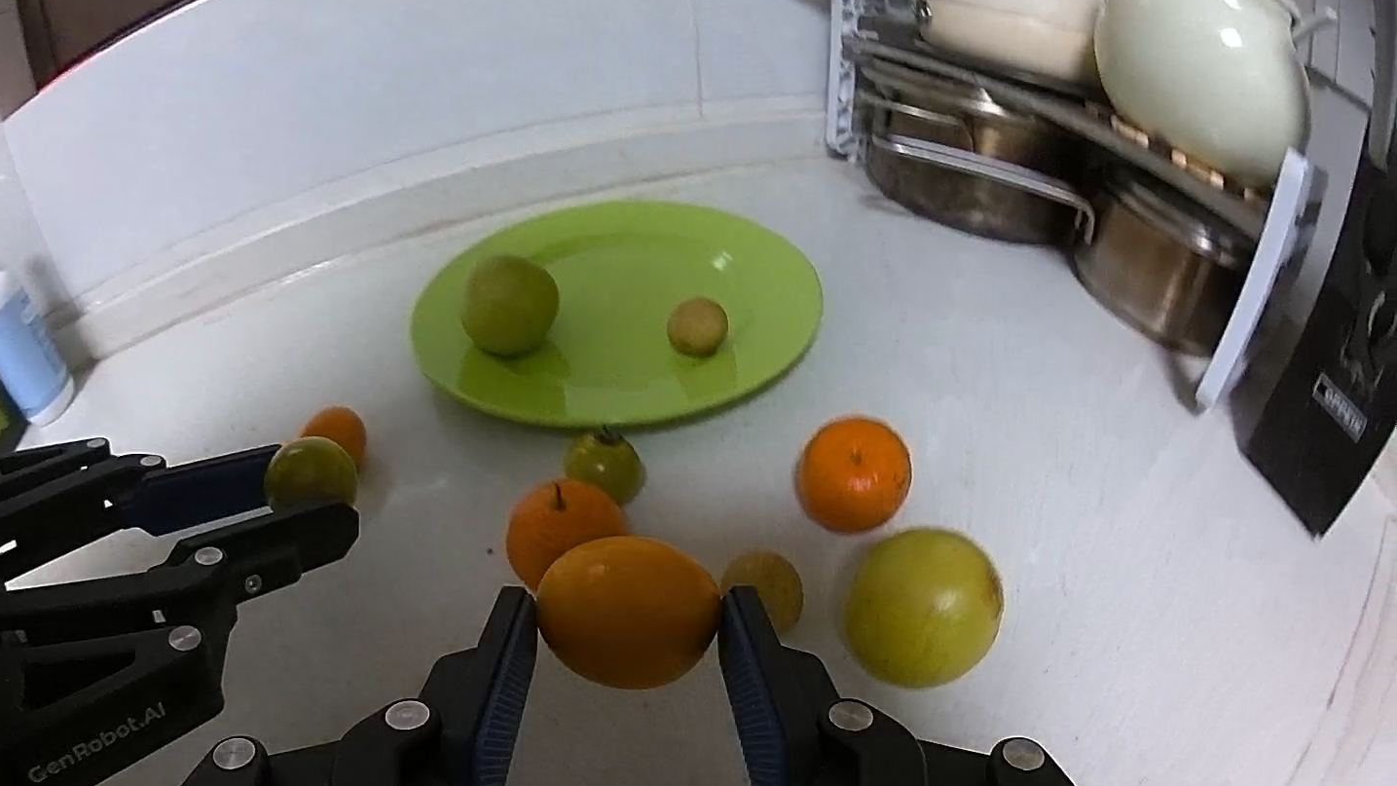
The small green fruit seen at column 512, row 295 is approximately 4.6 centimetres in width.
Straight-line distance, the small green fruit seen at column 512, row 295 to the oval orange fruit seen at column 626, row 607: 19.8 centimetres.
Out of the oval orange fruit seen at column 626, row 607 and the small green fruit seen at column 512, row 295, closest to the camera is the oval orange fruit.
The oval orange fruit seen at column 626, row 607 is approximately 3.4 centimetres in width.
